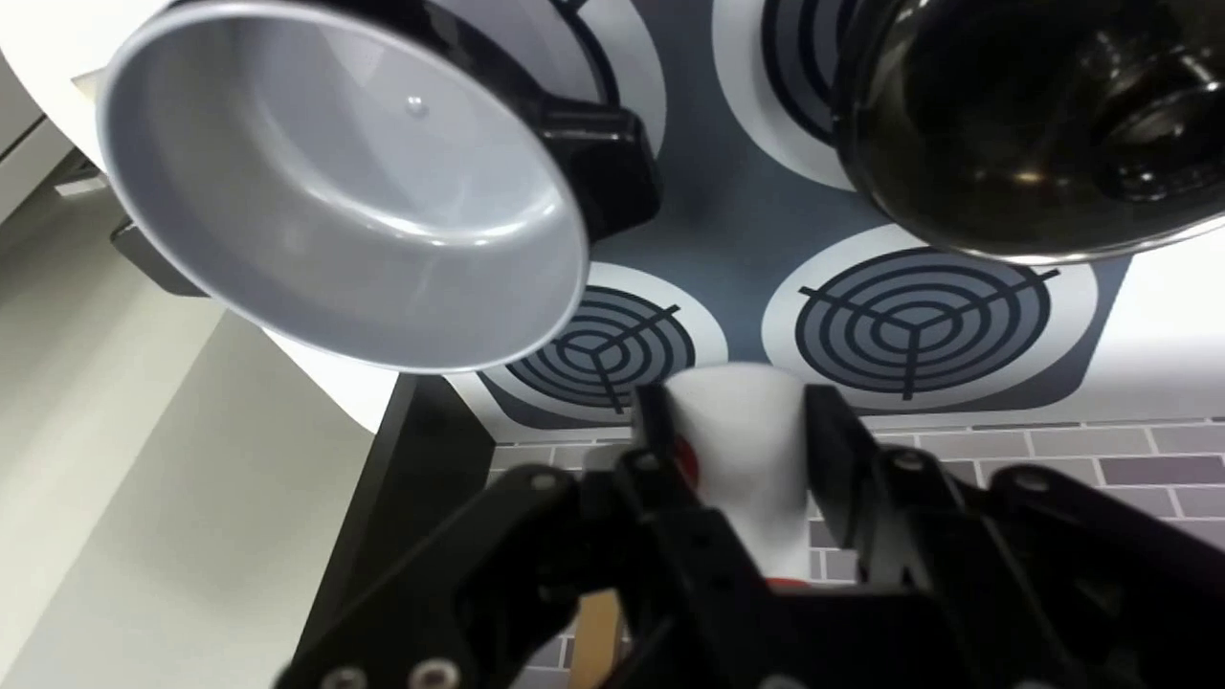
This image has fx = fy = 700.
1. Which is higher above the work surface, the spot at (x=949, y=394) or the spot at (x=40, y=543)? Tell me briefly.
The spot at (x=40, y=543) is higher.
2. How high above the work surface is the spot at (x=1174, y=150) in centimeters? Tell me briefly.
Its height is 6 cm.
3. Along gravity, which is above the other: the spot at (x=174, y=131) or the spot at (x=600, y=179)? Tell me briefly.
It's the spot at (x=600, y=179).
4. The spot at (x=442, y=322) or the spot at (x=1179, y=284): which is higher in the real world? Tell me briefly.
The spot at (x=442, y=322) is higher.
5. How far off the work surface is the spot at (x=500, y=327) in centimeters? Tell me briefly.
It's 4 cm up.
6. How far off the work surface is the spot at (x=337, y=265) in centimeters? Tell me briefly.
Its height is 2 cm.
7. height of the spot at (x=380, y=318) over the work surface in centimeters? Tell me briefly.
It's 4 cm up.
